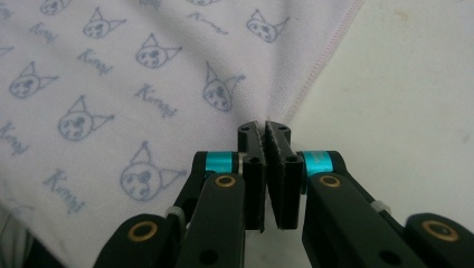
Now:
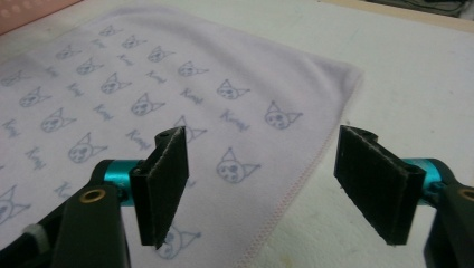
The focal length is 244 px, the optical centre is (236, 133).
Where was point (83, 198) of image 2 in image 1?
on the gripper
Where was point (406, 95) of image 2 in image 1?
out of view
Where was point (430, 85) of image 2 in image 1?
out of view
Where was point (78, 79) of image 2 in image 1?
out of view
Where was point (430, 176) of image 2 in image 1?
on the gripper
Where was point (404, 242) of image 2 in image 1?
on the gripper
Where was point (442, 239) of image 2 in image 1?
on the gripper
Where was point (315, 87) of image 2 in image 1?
out of view
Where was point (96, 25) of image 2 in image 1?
out of view
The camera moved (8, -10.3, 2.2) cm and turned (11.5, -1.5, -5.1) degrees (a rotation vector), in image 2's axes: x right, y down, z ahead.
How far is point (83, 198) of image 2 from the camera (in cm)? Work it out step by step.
Same point in image 1: it moves with the camera, so can't triangulate
Estimated depth ≈ 6.4 cm
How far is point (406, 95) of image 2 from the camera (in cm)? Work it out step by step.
Same point in image 1: out of view, so can't triangulate
Estimated depth ≈ 20.8 cm
